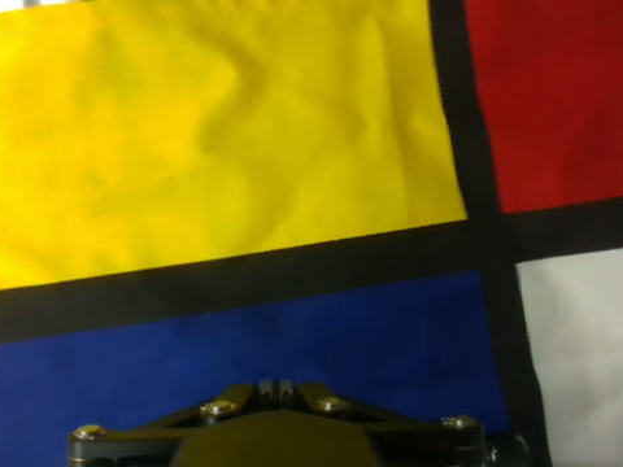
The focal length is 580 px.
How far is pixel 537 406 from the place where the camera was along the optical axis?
313 mm

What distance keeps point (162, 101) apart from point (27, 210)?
87 mm

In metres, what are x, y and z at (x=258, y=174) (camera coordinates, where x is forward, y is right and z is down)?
(0.302, -0.027, -0.031)

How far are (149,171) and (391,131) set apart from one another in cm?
12.7

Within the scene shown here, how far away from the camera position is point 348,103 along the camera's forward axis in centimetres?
30.9

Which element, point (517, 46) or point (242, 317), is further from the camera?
point (517, 46)

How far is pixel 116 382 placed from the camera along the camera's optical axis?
0.955ft

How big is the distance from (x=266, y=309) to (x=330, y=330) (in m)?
0.035

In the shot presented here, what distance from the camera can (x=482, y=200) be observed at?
0.315m

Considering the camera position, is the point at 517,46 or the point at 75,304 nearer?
the point at 75,304

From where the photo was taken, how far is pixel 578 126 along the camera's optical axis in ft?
1.054

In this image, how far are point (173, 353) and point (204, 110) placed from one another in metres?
0.125

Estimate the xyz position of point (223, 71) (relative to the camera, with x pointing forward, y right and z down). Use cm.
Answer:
(30.1, -4.5, -8.3)

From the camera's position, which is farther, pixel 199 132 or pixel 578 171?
pixel 578 171

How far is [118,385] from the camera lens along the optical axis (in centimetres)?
29.1

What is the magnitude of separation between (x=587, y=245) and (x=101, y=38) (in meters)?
0.275

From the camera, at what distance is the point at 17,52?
288 millimetres

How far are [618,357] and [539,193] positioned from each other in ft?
0.313

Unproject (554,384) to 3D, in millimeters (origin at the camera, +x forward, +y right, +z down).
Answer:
(314, 127, 79)

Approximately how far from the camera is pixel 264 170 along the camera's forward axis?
0.303 m

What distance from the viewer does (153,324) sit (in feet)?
0.966
